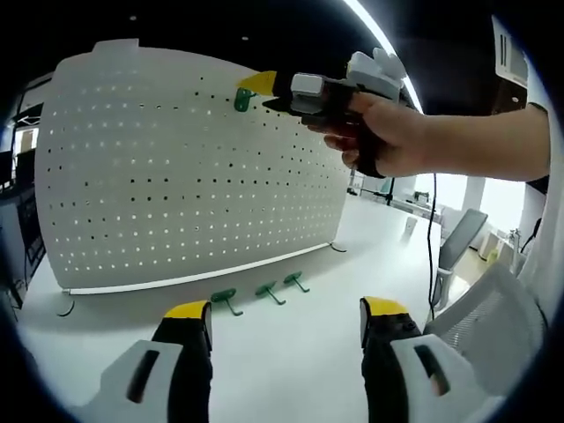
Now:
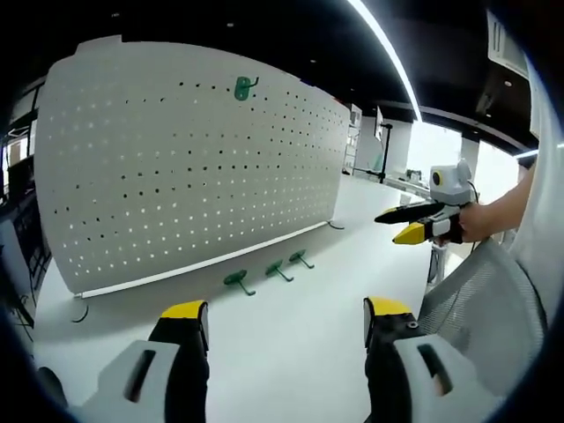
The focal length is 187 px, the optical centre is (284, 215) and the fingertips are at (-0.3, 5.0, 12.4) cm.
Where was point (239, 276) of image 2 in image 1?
[228, 294]
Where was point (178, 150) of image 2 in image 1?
[189, 160]
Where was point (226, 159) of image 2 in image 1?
[236, 173]
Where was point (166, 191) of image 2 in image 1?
[173, 199]
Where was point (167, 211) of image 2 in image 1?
[172, 220]
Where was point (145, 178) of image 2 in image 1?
[155, 184]
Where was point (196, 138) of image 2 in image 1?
[208, 150]
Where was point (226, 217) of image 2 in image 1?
[233, 230]
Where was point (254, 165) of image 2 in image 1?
[263, 181]
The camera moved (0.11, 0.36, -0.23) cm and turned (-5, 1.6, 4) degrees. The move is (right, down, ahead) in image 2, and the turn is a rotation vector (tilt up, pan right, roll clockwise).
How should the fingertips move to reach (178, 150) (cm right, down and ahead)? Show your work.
In image 1: (189, 160)
Lens distortion: too large to triangulate
Depth by eye ≈ 22.4 cm
Right of the camera ≈ -15.1 cm
Down from the camera ≈ -9.3 cm
From the fingertips = (right, down, depth) - fingertips = (-15.1, -9.3, 22.4) - (-0.3, 5.0, 12.4) = (-14.8, -14.3, 10.0) cm
Between the fingers? no
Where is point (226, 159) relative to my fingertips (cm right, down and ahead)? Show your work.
In image 1: (236, 173)
Lens distortion: small
Corrected for the turn = (236, 173) rotated by (5, -1.6, -4) degrees = (226, 159)
Parallax in x = 226 - 226 = 0 px, too small to triangulate
Depth by eye ≈ 28.6 cm
Right of the camera ≈ -9.4 cm
Down from the camera ≈ -9.1 cm
From the fingertips = (right, down, depth) - fingertips = (-9.4, -9.1, 28.6) - (-0.3, 5.0, 12.4) = (-9.1, -14.1, 16.2) cm
Between the fingers? no
